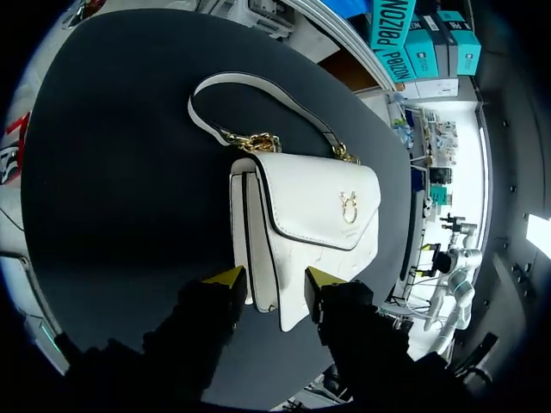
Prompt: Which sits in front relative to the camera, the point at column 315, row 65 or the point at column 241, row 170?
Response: The point at column 241, row 170.

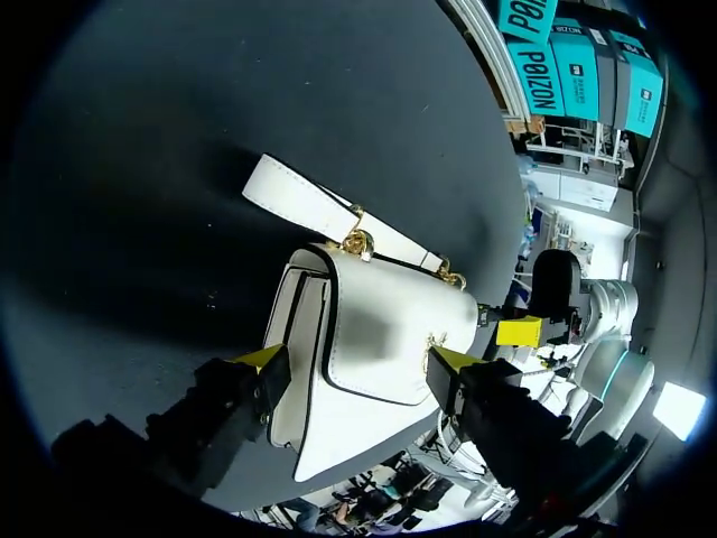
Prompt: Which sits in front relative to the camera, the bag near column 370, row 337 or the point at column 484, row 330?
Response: The bag near column 370, row 337.

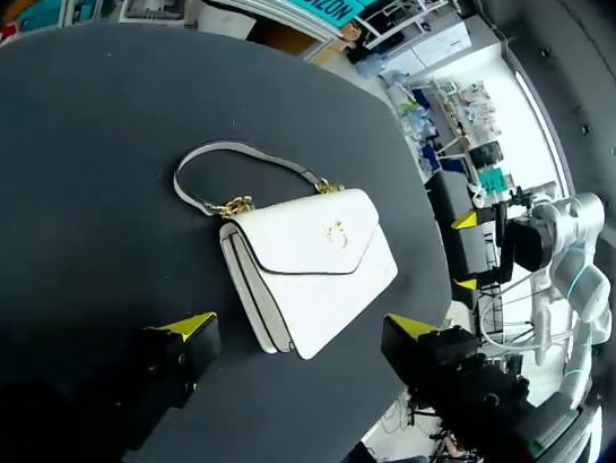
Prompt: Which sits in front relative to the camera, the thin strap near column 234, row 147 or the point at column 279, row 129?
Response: The thin strap near column 234, row 147.

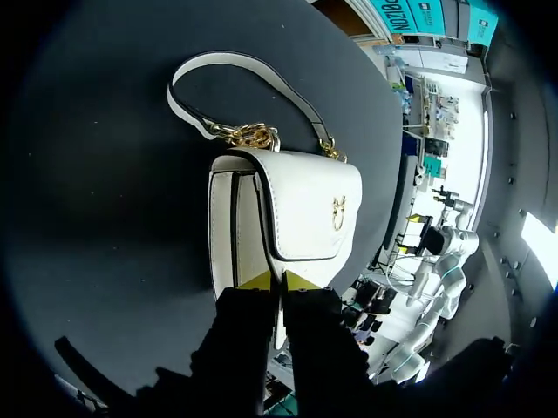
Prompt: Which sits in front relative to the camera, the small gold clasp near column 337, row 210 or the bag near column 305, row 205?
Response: The bag.

